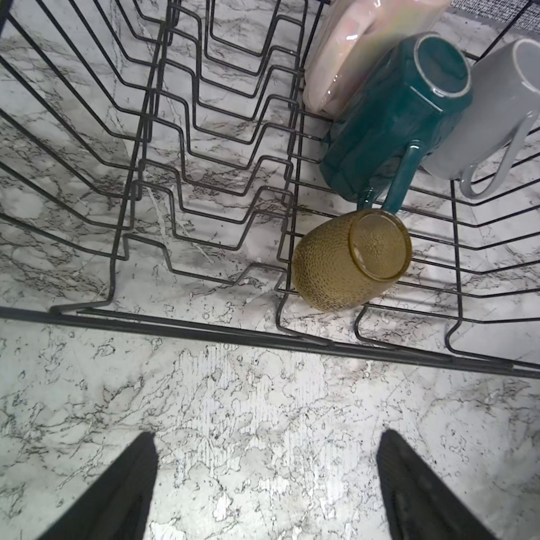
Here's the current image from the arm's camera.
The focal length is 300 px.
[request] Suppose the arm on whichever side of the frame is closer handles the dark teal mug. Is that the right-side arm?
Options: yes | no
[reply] yes
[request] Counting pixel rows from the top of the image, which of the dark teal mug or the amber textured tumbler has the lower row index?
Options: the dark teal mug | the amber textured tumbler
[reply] the dark teal mug
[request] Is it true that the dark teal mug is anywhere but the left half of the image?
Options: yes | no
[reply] yes
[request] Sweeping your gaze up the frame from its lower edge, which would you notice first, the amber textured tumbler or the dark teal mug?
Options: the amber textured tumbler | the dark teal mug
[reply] the amber textured tumbler
